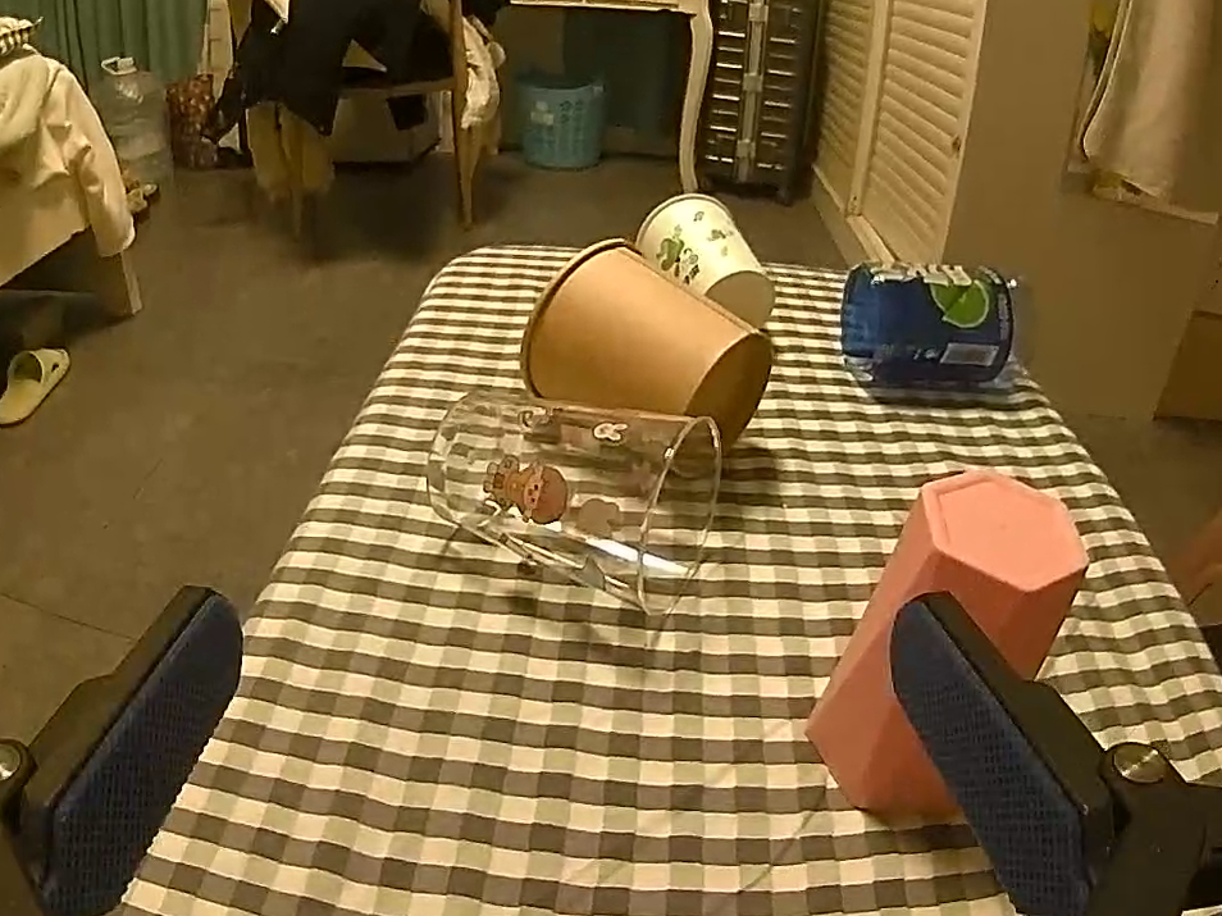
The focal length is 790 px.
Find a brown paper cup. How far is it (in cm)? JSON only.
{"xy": [619, 335], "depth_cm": 34.4}
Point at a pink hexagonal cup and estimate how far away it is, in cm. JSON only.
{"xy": [995, 543], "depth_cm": 18.0}
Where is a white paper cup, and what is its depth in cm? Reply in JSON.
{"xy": [691, 237], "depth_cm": 48.0}
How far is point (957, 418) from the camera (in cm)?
40.9
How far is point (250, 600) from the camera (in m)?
0.942
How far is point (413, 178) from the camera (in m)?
2.492
